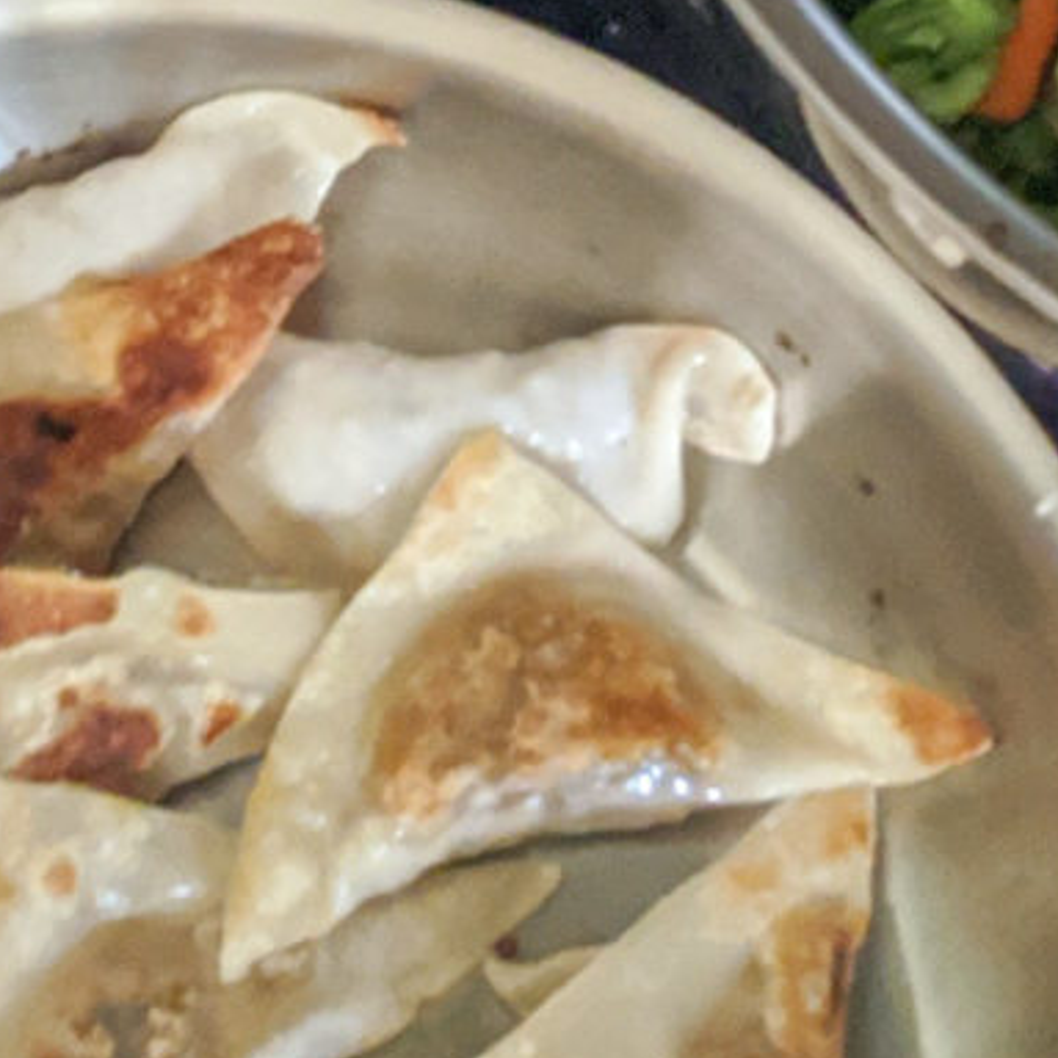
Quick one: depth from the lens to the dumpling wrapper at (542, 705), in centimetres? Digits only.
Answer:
43.5
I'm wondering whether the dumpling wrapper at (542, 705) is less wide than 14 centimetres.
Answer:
yes
